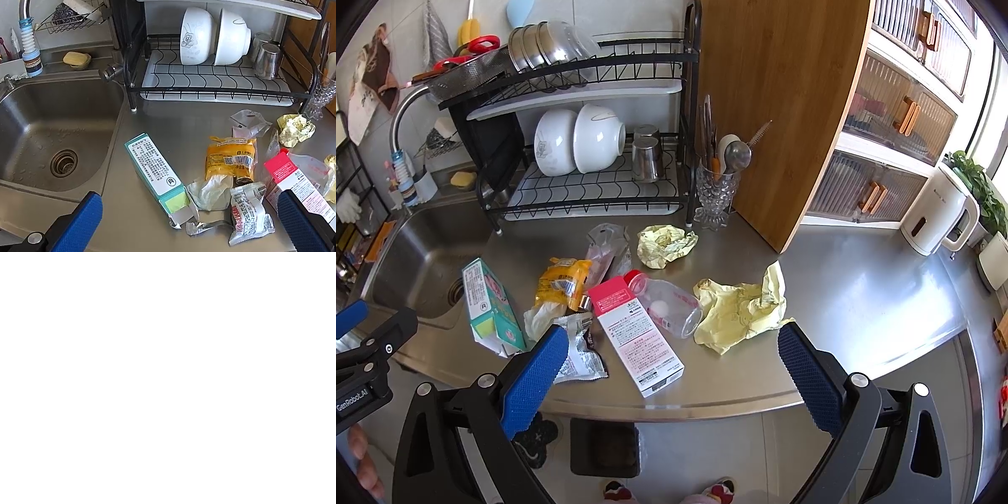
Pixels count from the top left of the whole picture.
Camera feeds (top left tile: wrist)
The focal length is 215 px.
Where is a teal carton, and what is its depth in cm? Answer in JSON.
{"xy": [154, 176], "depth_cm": 29.5}
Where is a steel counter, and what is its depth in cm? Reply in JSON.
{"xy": [135, 239], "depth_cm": 31.1}
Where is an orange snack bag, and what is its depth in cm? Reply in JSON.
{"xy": [230, 160], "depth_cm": 35.3}
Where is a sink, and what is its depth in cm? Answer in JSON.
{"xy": [41, 138], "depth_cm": 70.6}
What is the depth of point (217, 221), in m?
0.334
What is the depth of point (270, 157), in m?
0.403
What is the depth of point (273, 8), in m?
0.314
